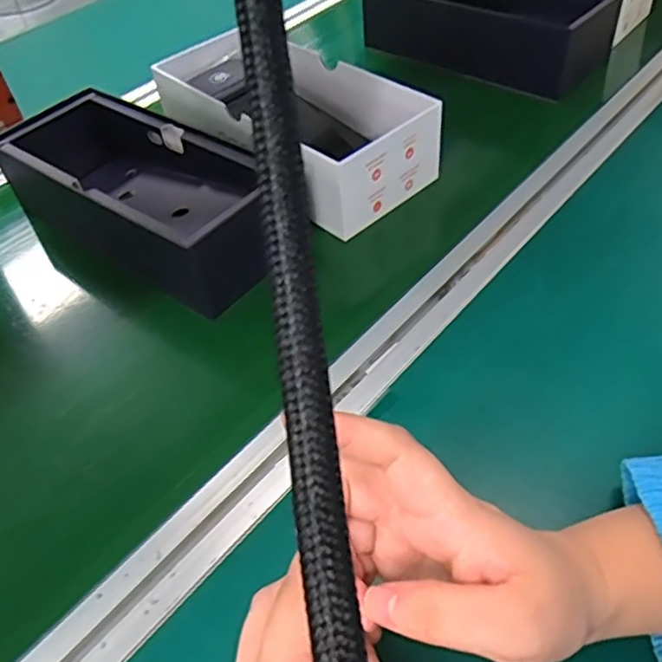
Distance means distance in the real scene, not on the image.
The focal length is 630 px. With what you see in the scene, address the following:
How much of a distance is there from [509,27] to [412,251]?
250 mm

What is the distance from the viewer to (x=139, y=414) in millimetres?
916

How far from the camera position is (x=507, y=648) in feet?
0.731

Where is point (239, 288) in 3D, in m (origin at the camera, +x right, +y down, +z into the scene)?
(-0.069, -0.033, 0.481)

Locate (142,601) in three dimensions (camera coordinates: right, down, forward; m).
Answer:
(-0.099, 0.142, 0.331)

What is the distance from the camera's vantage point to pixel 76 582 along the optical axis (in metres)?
0.848

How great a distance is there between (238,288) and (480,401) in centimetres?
19.8

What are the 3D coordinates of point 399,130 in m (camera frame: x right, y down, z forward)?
(0.054, -0.158, 0.501)

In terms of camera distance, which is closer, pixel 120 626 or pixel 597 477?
pixel 120 626

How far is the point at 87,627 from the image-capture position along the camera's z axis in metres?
0.323

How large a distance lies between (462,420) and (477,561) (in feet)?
0.539

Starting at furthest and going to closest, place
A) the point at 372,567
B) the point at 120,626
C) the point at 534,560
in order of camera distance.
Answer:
the point at 120,626 > the point at 372,567 > the point at 534,560

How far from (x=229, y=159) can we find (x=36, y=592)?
0.640 metres

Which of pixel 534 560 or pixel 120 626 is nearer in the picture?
pixel 534 560

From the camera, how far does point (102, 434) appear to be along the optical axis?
2.925ft

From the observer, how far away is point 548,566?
9.36 inches

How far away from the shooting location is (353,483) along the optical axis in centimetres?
25.0

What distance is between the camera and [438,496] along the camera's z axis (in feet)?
0.763

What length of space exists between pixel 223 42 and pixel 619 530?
580 millimetres

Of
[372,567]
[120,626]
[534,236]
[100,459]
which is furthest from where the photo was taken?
[100,459]

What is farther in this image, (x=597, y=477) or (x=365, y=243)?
(x=365, y=243)

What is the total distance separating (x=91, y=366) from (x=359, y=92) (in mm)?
543

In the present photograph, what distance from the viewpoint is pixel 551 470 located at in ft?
1.209
